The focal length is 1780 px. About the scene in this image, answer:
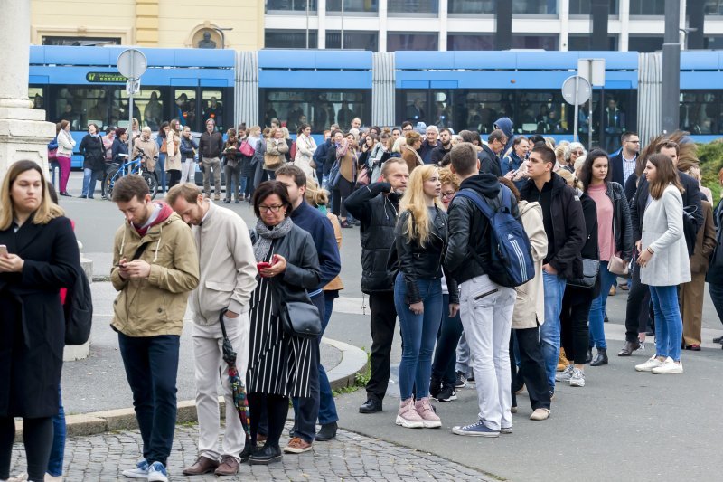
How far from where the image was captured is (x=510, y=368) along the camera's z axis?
11700 millimetres

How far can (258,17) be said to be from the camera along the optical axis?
77572mm

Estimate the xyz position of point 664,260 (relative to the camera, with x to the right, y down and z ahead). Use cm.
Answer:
(251, 16, 1475)

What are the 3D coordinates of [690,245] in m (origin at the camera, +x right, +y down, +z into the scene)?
(2.91, 0.04, 15.72)

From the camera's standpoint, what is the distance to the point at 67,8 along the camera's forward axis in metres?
74.7

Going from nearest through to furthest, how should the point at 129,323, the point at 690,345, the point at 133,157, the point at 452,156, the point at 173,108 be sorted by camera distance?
the point at 129,323 < the point at 452,156 < the point at 690,345 < the point at 133,157 < the point at 173,108

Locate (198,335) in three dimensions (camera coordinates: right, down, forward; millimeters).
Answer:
(-888, 516, 9679)

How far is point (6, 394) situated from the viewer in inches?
316

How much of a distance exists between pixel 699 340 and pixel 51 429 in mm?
9677

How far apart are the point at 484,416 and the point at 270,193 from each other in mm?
2366

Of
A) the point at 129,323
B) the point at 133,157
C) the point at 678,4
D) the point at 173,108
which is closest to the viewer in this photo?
the point at 129,323

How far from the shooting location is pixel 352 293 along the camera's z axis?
21.2 metres

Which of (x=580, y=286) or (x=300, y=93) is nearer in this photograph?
(x=580, y=286)

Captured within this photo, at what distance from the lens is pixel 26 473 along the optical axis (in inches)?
359

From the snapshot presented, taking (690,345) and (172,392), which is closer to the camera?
(172,392)

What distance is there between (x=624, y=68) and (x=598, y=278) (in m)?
36.1

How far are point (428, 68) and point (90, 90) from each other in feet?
31.0

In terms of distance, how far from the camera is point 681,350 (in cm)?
1676

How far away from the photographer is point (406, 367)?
11609mm

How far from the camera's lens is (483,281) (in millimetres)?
11244

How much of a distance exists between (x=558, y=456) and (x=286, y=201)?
2281 mm

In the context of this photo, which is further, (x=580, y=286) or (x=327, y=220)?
(x=580, y=286)

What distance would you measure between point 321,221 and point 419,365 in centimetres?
149
